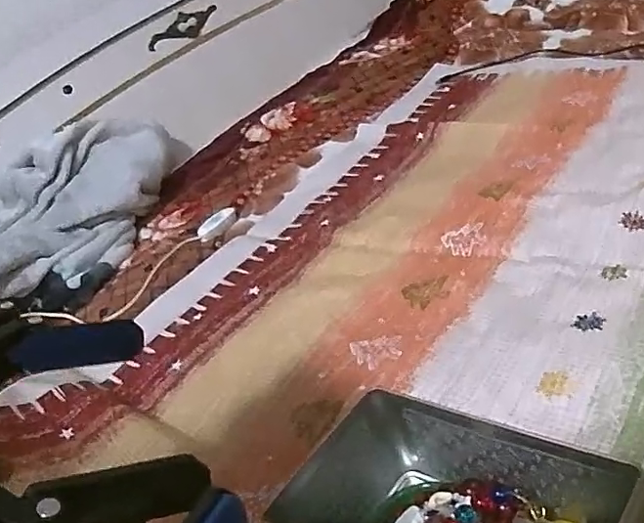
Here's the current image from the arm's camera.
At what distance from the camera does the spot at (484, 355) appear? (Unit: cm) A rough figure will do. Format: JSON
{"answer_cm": 37}
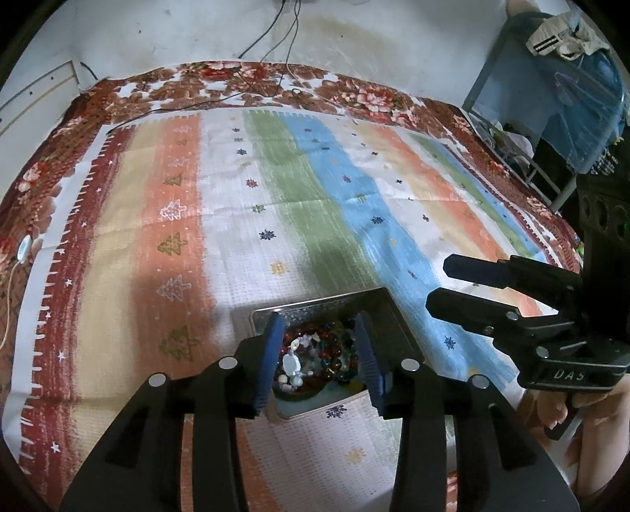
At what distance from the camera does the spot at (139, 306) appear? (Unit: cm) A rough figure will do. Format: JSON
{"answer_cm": 21}
